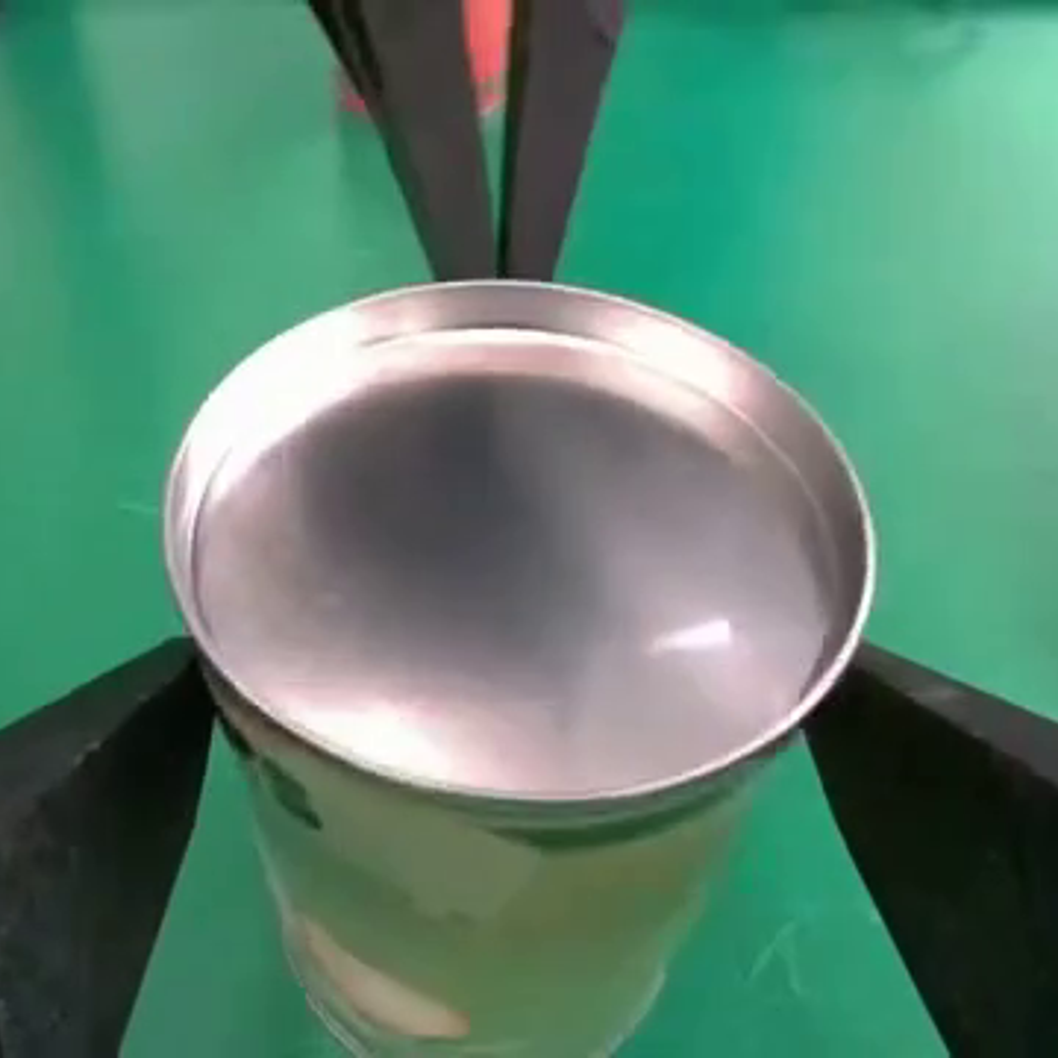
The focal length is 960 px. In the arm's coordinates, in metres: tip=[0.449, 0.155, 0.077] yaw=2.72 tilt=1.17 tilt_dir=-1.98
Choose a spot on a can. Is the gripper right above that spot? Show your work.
Can: at (506, 880)
Spot straight below the gripper: (533, 690)
Error right in the picture ≈ -0.004 m
Error up in the picture ≈ -0.027 m
Picture right, in the arm's axes = (cos(yaw), sin(yaw)) = (cos(2.72), sin(2.72)) = (-0.912, 0.409)
Picture up, in the arm's axes = (-sin(yaw), cos(yaw)) = (-0.409, -0.912)
Move = error right × picture right + error up × picture up = -0.004 × (-0.912, 0.409) + (-0.027) × (-0.409, -0.912) = (0.015, 0.023) m
Target = tip + move = (0.449, 0.155) + (0.015, 0.023) = (0.464, 0.178) m
Length of the move = √(0.015² + 0.023²) = 0.027 m
Lined up (within 0.02 m)? 0.027 ≥ 0.02, so no
